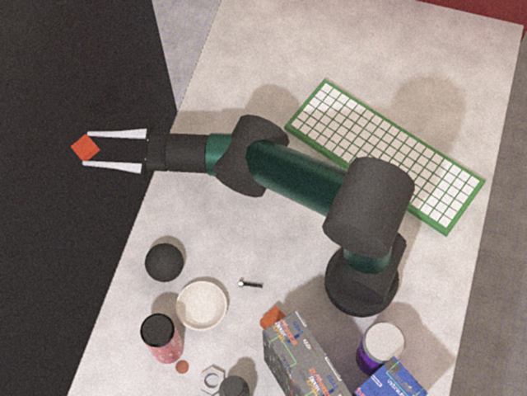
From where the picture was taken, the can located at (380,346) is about 1.17 m away.
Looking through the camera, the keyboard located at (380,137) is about 1.43 m away.
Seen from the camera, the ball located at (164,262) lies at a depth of 1.29 m.
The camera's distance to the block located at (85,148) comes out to 1.34 m.
